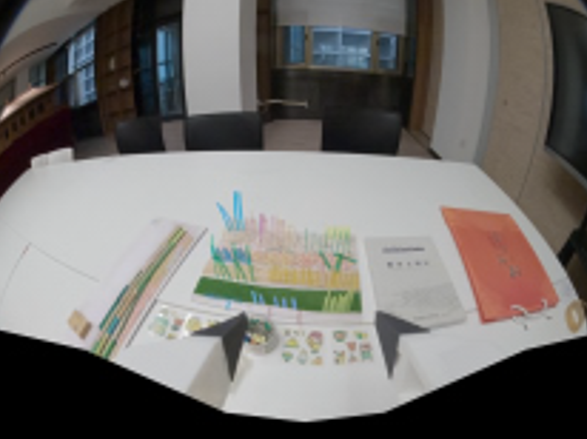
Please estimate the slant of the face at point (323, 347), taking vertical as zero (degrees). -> 89
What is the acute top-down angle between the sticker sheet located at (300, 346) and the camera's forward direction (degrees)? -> 83
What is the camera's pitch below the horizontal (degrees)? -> 37
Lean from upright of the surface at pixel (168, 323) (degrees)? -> 89
